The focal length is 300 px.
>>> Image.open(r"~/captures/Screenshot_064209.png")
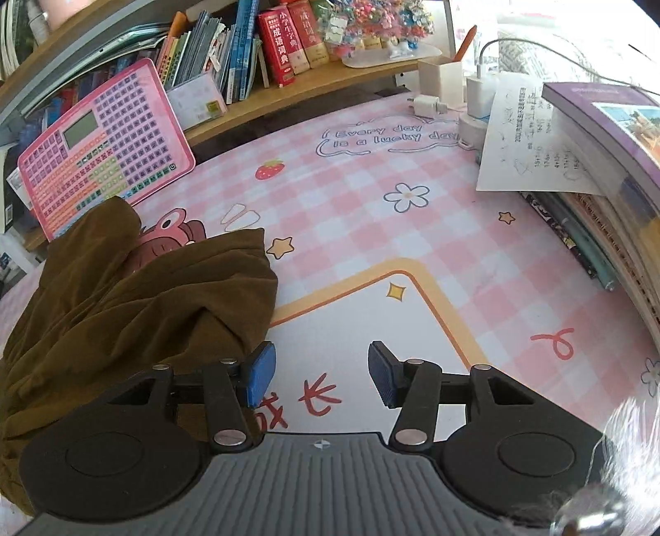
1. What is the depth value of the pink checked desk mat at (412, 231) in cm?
24.8 centimeters
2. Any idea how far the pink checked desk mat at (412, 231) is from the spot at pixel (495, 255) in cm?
7.2 centimeters
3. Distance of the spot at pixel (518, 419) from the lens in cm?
5.5 centimeters
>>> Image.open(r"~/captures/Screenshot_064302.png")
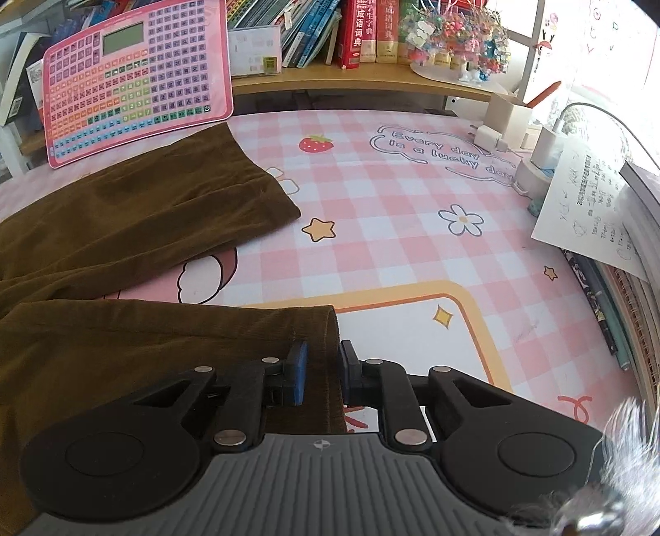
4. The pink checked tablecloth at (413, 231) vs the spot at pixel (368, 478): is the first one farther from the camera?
Yes
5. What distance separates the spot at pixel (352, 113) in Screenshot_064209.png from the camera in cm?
40.9 centimeters
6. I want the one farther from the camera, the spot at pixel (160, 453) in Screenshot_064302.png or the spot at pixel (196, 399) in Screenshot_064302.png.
The spot at pixel (196, 399) in Screenshot_064302.png
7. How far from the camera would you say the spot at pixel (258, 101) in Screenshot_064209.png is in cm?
43.9 centimeters
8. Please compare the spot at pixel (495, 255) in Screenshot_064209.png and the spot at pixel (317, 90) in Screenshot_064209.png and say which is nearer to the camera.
The spot at pixel (495, 255) in Screenshot_064209.png
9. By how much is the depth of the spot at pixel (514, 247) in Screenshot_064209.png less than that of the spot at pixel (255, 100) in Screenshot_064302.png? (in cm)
20.5 centimeters
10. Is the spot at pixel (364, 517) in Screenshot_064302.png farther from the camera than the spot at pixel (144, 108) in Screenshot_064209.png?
No
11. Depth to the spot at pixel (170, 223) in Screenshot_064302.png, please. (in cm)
21.8 centimeters
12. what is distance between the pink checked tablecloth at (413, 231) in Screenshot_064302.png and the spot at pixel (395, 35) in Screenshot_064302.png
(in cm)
43.6 centimeters
